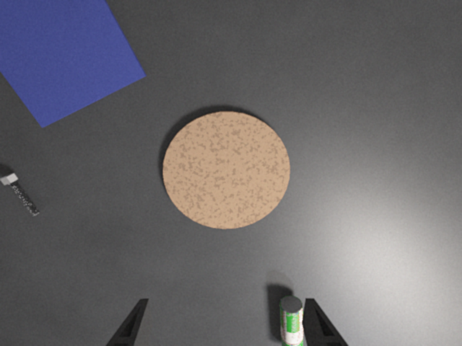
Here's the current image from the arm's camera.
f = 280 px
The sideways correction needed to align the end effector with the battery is 5.8cm right.
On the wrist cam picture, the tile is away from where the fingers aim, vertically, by 9.4cm up.
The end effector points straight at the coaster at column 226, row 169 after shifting 0.1cm left and 1.2cm up.
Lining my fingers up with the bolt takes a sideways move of 15.8cm left.
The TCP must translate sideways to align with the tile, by 10.5cm left.
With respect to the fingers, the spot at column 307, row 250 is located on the right.
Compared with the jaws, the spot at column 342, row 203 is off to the right.
